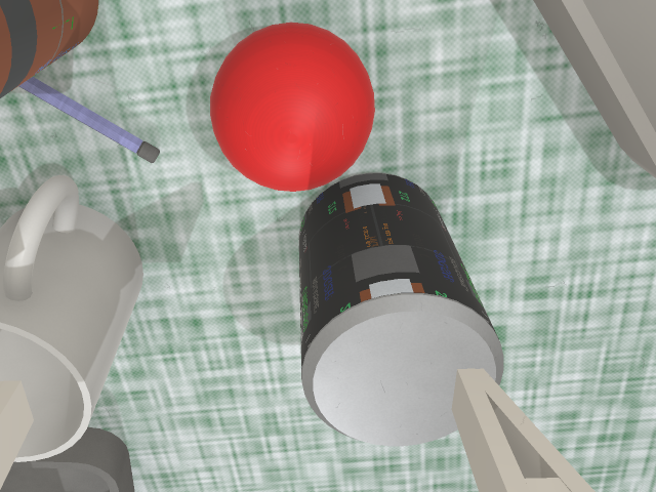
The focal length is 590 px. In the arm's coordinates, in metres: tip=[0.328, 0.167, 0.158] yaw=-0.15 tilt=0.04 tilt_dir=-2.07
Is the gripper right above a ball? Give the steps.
Ball: at (292, 107)
Going straight down, the gripper lands at: (267, 137)
Offset right in the picture ≈ 0.010 m
Offset up in the picture ≈ 0.011 m
Picture right, in the arm's axes = (cos(yaw), sin(yaw)) = (cos(-0.15), sin(-0.15)) = (0.989, -0.149)
Picture up, in the arm's axes = (-sin(yaw), cos(yaw)) = (0.149, 0.989)
Move = offset right * picture right + offset up * picture up = 0.010 * (0.989, -0.149) + 0.011 * (0.149, 0.989) = (0.012, 0.009) m
New position = tip + move = (0.328, 0.167) + (0.012, 0.009) = (0.340, 0.176) m
Length of the move = sqrt(0.012^2 + 0.009^2) = 0.015 m
Lined up (within 0.02 m)? 0.015 < 0.02, so yes
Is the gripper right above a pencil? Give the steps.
Pencil: at (91, 119)
Going straight down, the gripper lands at: (267, 137)
Offset right in the picture ≈ -0.083 m
Offset up in the picture ≈ -0.012 m (as if seen from straight overhead; perspective puts the point's pixel above the landing spot)
Picture right, in the arm's axes = (cos(yaw), sin(yaw)) = (cos(-0.15), sin(-0.15)) = (0.989, -0.149)
Picture up, in the arm's axes = (-sin(yaw), cos(yaw)) = (0.149, 0.989)
Move = offset right * picture right + offset up * picture up = -0.083 * (0.989, -0.149) + (-0.012) * (0.149, 0.989) = (-0.084, 0.000) m
New position = tip + move = (0.328, 0.167) + (-0.084, 0.000) = (0.244, 0.167) m
Length of the move = sqrt((-0.084)^2 + 0.000^2) = 0.084 m
Lined up (within 0.02 m)? 0.084 >= 0.02, so no
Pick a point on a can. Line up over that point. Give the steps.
Can: at (386, 313)
Going straight down, the gripper lands at: (267, 137)
Offset right in the picture ≈ 0.039 m
Offset up in the picture ≈ -0.047 m
Picture right, in the arm's axes = (cos(yaw), sin(yaw)) = (cos(-0.15), sin(-0.15)) = (0.989, -0.149)
Picture up, in the arm's axes = (-sin(yaw), cos(yaw)) = (0.149, 0.989)
Move = offset right * picture right + offset up * picture up = 0.039 * (0.989, -0.149) + (-0.047) * (0.149, 0.989) = (0.032, -0.052) m
New position = tip + move = (0.328, 0.167) + (0.032, -0.052) = (0.360, 0.115) m
Length of the move = sqrt(0.032^2 + (-0.052)^2) = 0.061 m
Lined up to begin with (within 0.02 m)? 0.061 >= 0.02, so no
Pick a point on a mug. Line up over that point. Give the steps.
Mug: at (46, 312)
Going straight down, the gripper lands at: (267, 137)
Offset right in the picture ≈ -0.089 m
Offset up in the picture ≈ -0.064 m
Picture right, in the arm's axes = (cos(yaw), sin(yaw)) = (cos(-0.15), sin(-0.15)) = (0.989, -0.149)
Picture up, in the arm's axes = (-sin(yaw), cos(yaw)) = (0.149, 0.989)
Move = offset right * picture right + offset up * picture up = -0.089 * (0.989, -0.149) + (-0.064) * (0.149, 0.989) = (-0.098, -0.050) m
New position = tip + move = (0.328, 0.167) + (-0.098, -0.050) = (0.230, 0.117) m
Length of the move = sqrt((-0.098)^2 + (-0.050)^2) = 0.110 m
Lined up to begin with (within 0.02 m)? 0.110 >= 0.02, so no
